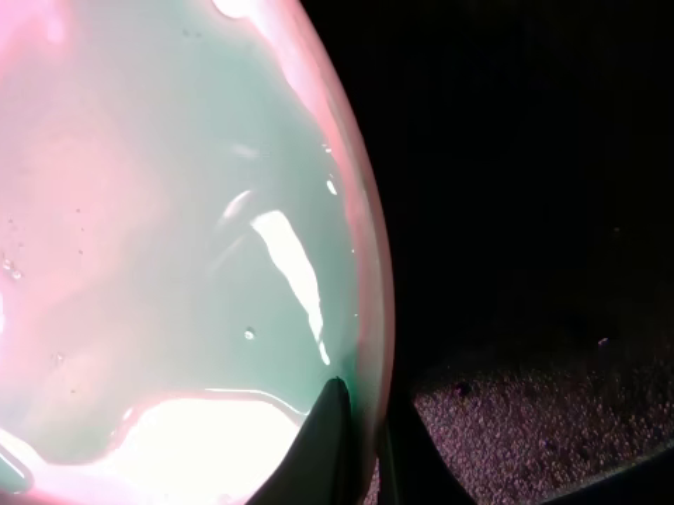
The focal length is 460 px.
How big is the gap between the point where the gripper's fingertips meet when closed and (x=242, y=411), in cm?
2.8

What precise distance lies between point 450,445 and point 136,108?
0.100 meters

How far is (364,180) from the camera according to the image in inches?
3.37

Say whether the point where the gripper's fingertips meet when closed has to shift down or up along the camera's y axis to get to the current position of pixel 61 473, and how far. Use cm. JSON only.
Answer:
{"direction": "down", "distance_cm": 2.5}

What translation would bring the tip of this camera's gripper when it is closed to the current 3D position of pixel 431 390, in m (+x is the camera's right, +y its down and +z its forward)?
(0.017, -0.003, 0.007)

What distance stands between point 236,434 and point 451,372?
52 millimetres

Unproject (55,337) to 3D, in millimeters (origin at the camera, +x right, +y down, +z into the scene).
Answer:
(-69, 21, 114)

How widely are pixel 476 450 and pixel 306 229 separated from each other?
0.065 m

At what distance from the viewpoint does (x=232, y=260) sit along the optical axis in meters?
0.097

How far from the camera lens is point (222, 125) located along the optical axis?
0.089 meters

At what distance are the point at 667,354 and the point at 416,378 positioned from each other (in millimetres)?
50

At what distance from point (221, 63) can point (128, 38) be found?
0.77 inches

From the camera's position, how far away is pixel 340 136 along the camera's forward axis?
8.4cm

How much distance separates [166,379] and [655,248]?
0.106 m

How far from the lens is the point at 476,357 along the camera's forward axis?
3.78 inches

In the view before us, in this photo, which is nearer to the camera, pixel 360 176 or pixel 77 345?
pixel 360 176

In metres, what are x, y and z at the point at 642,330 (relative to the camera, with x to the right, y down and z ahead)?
(0.060, 0.015, 0.086)

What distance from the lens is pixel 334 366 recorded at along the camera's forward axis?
9.7cm

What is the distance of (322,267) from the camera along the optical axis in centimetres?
9.3

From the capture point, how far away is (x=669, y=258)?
0.080 metres

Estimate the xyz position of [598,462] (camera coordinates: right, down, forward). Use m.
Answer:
(0.058, 0.047, 0.098)

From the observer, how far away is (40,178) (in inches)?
4.02

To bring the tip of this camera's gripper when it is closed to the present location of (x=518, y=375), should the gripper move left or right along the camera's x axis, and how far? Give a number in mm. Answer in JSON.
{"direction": "right", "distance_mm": 34}
